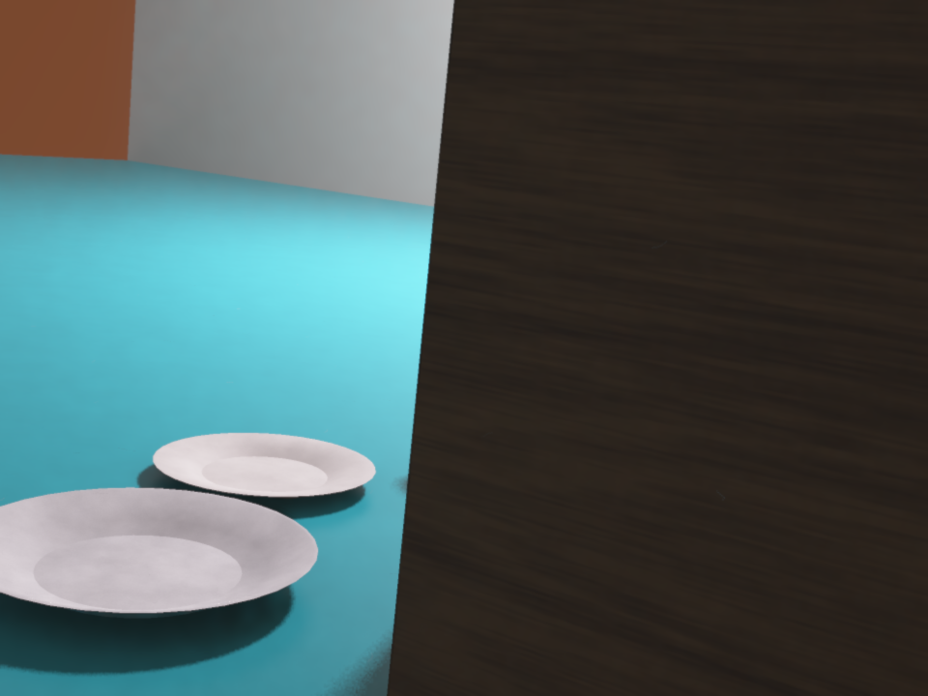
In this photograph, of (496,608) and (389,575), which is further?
(389,575)

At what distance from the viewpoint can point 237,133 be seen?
5.426 metres

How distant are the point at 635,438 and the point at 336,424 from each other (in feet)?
2.791

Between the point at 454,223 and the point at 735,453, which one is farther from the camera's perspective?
the point at 454,223

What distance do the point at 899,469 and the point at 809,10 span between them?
0.502 feet

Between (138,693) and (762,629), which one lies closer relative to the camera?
(762,629)

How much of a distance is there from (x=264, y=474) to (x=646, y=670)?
2.151ft

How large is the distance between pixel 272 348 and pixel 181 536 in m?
0.768

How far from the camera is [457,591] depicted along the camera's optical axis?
499 mm

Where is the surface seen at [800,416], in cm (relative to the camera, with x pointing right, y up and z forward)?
(11.4, -2.3, 41.3)

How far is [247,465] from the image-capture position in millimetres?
1084

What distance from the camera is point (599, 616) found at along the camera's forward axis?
0.463 meters

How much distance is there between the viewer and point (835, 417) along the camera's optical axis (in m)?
0.406

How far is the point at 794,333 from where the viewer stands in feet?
1.350

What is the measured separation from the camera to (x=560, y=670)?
47.5cm

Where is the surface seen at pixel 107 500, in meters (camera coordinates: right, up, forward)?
(-0.266, -0.114, 0.908)

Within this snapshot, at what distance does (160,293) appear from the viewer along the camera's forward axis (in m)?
2.008

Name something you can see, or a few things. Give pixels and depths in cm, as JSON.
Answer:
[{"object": "plate", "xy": [264, 465], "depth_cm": 108.9}]
